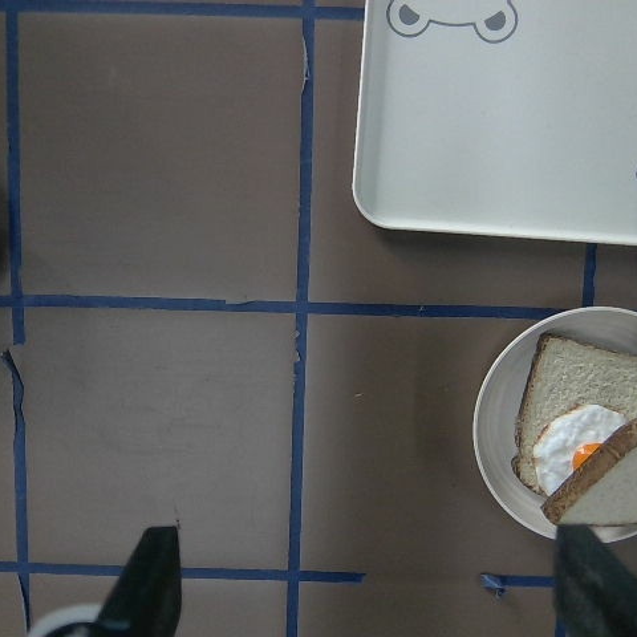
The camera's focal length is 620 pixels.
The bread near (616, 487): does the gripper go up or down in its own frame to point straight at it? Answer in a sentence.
For pointing at the bread near (616, 487), the required vertical shift in the tool frame is down.
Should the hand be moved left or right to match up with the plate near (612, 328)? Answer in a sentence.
The lateral correction needed for the plate near (612, 328) is to the right.
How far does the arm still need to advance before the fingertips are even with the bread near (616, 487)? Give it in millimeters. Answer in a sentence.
Along where the gripper points, the separation between its tips and the bread near (616, 487) is 274 mm.
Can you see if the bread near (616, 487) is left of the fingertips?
no
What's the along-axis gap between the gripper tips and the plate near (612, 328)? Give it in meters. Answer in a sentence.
Along where the gripper points, the separation between its tips and the plate near (612, 328) is 0.350 m.
